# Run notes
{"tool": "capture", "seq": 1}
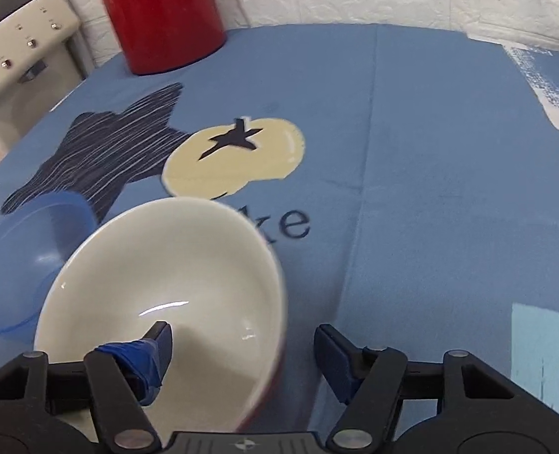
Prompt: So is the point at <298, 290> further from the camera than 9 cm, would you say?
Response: yes

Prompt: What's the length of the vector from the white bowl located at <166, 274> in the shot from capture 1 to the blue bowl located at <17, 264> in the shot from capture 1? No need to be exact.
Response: 14 cm

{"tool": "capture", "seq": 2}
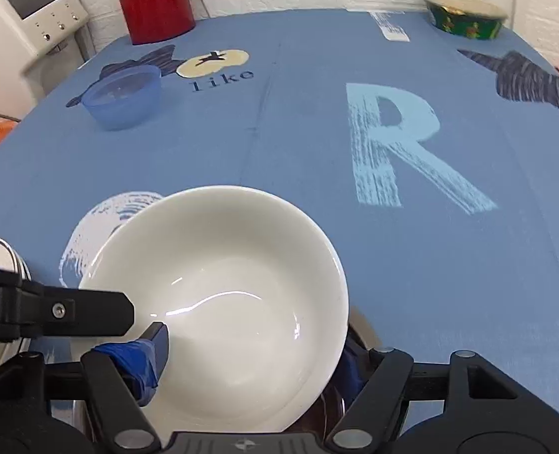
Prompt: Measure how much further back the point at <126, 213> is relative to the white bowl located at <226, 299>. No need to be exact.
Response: 15 cm

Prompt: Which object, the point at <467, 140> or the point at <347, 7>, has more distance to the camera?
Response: the point at <347, 7>

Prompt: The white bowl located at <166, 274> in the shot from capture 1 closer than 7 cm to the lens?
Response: no

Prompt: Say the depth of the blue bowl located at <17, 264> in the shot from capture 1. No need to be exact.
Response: 20 cm

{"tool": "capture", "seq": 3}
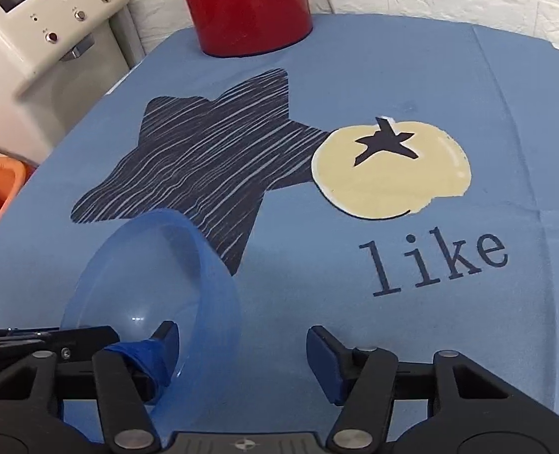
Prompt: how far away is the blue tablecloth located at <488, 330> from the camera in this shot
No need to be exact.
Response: 16 cm

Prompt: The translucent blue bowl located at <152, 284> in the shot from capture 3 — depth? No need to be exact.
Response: 16 cm

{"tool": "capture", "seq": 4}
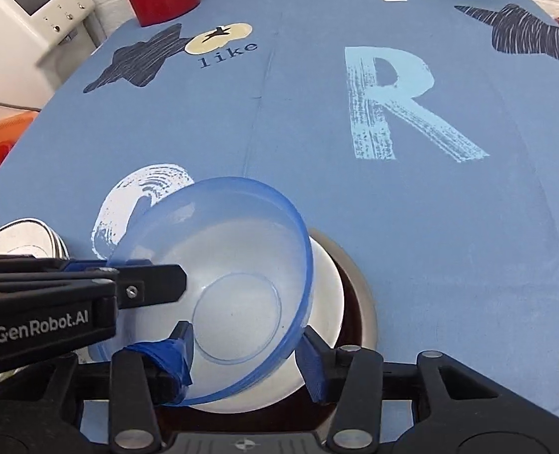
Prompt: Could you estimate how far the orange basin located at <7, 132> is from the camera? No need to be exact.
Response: 74 cm

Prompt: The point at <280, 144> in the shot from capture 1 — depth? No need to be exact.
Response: 27 cm

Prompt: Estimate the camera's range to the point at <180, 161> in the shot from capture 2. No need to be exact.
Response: 34 cm

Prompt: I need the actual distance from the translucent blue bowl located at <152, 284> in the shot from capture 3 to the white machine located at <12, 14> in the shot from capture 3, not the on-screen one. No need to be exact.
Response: 38 cm

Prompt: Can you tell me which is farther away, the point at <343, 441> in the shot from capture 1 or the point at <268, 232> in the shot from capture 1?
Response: the point at <268, 232> in the shot from capture 1

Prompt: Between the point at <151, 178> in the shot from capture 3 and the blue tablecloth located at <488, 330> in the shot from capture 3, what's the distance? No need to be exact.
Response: 24 cm

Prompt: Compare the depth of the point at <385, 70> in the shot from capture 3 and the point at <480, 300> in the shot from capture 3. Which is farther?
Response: the point at <385, 70> in the shot from capture 3

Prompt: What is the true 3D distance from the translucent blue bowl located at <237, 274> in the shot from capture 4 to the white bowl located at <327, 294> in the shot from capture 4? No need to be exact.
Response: 5 cm

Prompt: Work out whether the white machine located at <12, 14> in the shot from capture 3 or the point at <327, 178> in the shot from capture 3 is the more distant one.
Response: the white machine located at <12, 14> in the shot from capture 3

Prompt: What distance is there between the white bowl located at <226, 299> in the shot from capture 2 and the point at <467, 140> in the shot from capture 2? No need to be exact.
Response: 29 cm

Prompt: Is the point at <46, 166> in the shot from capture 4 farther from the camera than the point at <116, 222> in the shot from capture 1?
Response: yes

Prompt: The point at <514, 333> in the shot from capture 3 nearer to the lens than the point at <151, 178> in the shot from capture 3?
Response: yes

